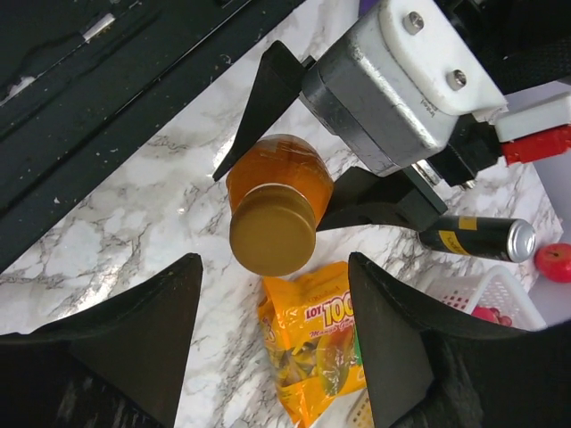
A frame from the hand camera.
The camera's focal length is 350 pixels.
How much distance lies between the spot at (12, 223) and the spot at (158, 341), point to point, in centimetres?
I get 30.1 centimetres.

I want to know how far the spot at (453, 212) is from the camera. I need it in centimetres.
59.0 centimetres.

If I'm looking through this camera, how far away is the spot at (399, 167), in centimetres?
It's 10.6 centimetres away.

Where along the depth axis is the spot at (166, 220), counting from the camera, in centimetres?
Its depth is about 37.2 centimetres.

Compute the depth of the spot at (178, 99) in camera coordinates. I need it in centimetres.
37.1 centimetres.

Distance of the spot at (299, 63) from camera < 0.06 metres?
No

